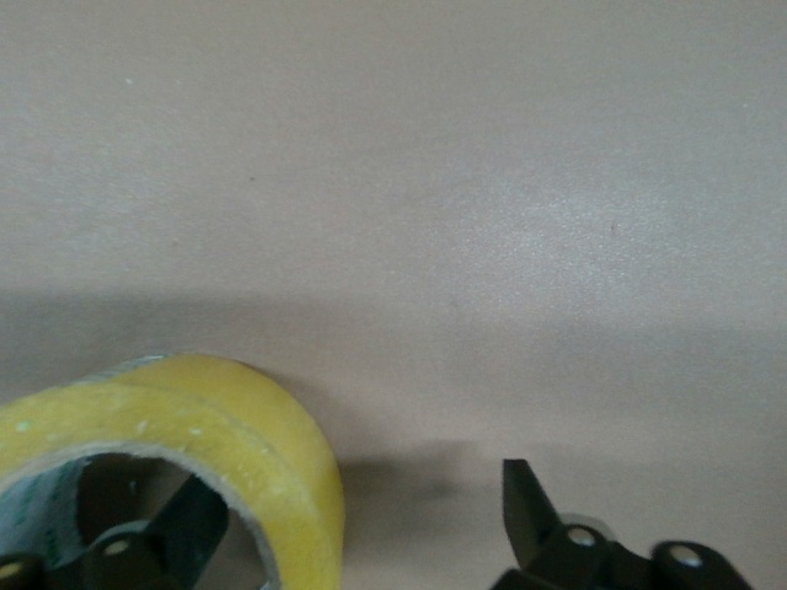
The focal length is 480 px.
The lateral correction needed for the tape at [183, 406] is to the left.
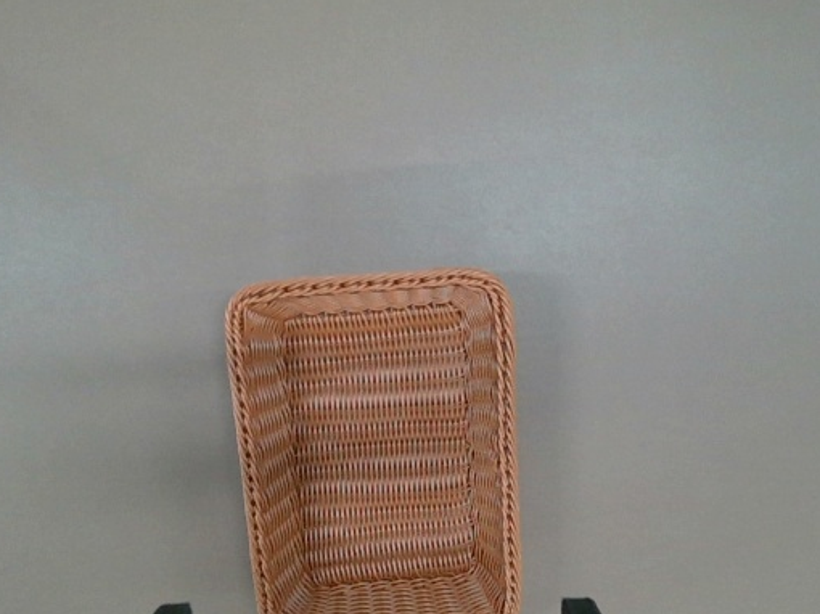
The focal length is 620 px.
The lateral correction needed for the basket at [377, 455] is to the left.
